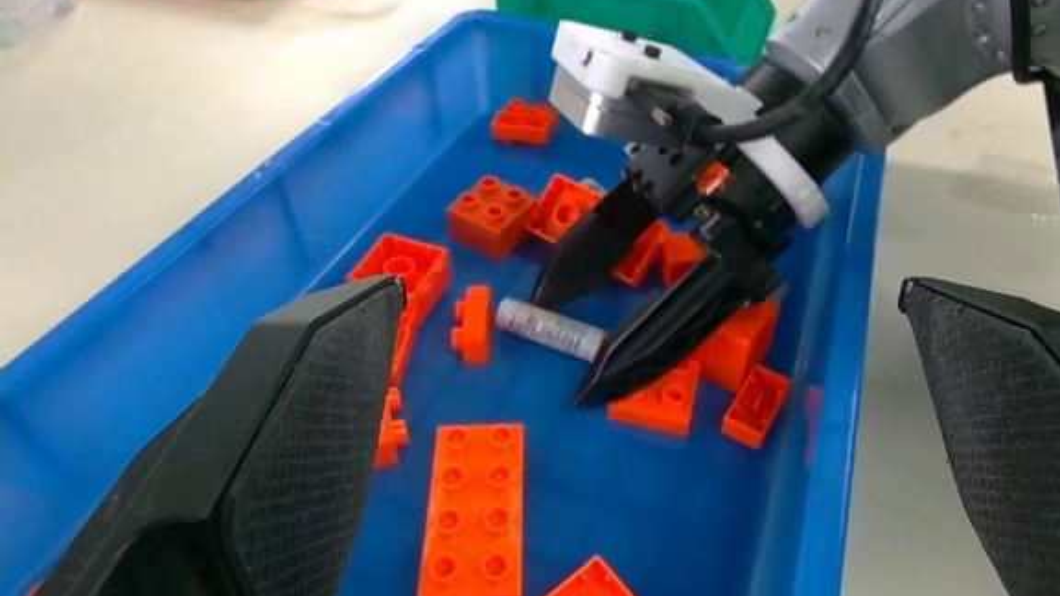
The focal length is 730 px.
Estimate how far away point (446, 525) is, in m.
0.215
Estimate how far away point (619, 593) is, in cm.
19.7
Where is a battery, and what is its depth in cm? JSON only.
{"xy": [518, 317], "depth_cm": 27.8}
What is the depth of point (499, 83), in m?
0.405
